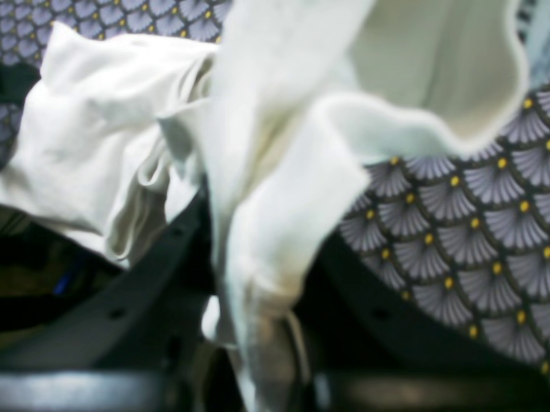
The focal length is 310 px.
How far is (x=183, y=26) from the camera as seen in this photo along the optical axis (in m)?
0.272

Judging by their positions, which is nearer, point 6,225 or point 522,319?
point 522,319

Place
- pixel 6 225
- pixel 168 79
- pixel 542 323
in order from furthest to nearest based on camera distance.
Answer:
pixel 6 225, pixel 168 79, pixel 542 323

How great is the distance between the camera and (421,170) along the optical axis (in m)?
0.213

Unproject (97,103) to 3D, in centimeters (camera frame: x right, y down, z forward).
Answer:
(-14.5, -8.4, 24.6)

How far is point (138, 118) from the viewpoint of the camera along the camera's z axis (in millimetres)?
244

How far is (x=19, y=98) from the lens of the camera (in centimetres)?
26.4

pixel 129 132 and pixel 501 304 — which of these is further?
pixel 129 132

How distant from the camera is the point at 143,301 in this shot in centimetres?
5.9

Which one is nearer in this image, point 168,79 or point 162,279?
point 162,279

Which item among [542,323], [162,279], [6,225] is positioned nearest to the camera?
[162,279]

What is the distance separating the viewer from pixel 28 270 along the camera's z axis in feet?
3.681

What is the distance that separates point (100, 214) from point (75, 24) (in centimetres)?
20.3

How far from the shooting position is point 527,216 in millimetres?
197

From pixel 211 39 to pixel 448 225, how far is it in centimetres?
23.1

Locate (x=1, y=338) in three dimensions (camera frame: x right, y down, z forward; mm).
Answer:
(-865, 420, 918)

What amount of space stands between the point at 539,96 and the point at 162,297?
0.814ft

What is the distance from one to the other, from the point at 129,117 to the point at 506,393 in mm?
269

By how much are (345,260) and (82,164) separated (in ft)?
0.844

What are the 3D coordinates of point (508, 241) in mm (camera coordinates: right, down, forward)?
(138, 21, 197)

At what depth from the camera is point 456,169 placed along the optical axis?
208 millimetres

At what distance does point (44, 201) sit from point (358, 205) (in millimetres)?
261

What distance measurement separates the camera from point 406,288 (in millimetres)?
205
